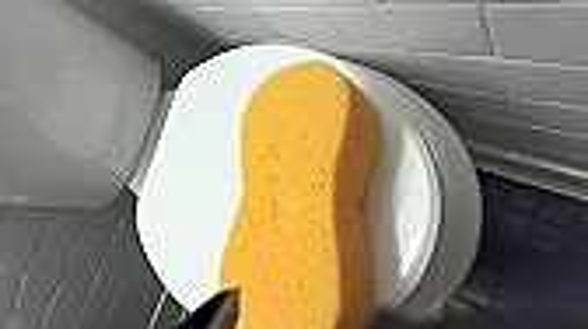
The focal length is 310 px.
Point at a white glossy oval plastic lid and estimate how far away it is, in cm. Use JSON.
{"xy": [190, 194], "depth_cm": 47.8}
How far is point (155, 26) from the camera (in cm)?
73.3
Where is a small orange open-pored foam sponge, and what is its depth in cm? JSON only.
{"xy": [295, 260], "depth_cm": 22.5}
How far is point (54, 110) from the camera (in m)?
0.474
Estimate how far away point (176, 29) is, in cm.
71.6
